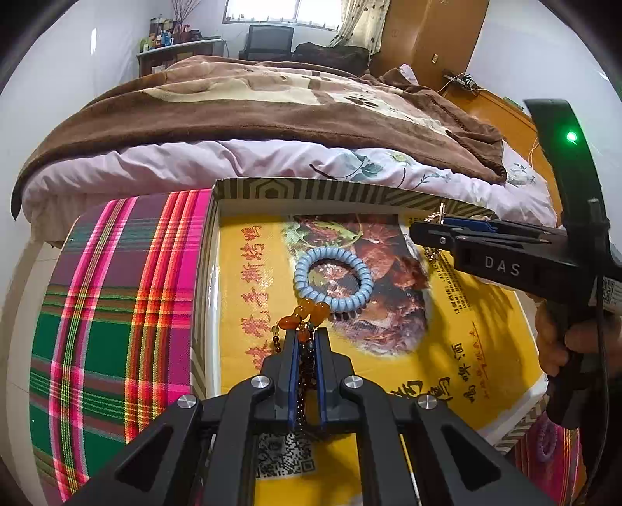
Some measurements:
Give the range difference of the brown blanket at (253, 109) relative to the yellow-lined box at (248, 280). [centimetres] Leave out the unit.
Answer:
29.9
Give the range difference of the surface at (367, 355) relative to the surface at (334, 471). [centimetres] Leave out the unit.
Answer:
4.3
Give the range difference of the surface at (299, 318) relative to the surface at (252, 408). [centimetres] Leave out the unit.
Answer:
7.3
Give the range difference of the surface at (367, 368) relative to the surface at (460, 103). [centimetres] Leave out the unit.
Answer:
-108.8
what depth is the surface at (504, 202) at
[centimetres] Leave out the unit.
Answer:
52.1
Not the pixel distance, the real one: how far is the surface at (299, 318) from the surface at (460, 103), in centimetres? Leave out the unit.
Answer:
209.4
